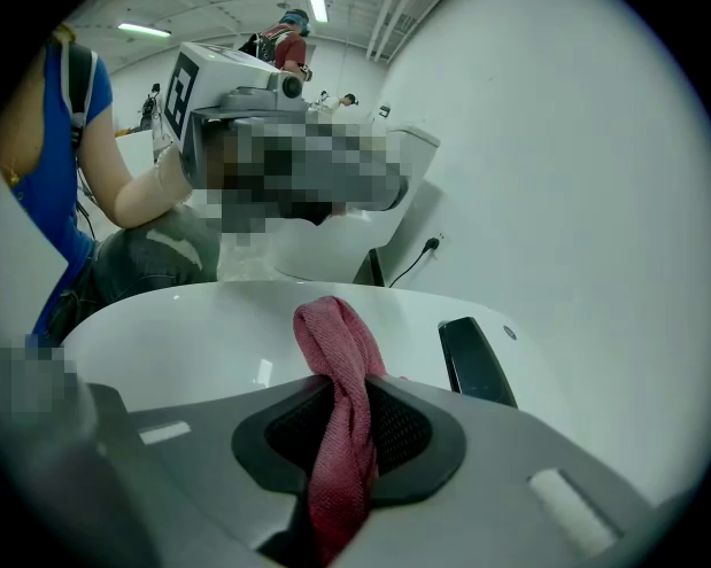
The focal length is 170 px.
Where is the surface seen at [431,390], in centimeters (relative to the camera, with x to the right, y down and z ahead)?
(4.0, 5.5, 7.7)

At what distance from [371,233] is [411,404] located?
0.601m

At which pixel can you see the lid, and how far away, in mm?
[205, 335], 112 mm

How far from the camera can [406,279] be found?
67.2 cm

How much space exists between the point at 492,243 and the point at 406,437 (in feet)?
1.428

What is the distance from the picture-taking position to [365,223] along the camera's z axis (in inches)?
23.09

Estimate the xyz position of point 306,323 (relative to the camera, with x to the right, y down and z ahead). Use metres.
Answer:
(-0.032, 0.025, 0.109)

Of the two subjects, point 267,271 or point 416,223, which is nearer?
point 416,223

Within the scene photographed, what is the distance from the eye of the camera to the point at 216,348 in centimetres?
10.8

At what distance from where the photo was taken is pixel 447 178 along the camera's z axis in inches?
19.97

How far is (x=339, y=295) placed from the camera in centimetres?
17.0

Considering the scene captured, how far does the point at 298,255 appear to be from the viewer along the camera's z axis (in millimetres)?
683

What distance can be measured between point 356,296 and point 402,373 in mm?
84

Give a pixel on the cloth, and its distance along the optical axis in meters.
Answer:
(335,381), 0.096 meters

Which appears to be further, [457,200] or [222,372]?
[457,200]

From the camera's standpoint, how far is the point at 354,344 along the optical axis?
0.107 metres

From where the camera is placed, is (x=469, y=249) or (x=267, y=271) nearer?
(x=469, y=249)

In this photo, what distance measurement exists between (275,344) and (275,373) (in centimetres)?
2.3

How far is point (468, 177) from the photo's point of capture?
0.419 meters
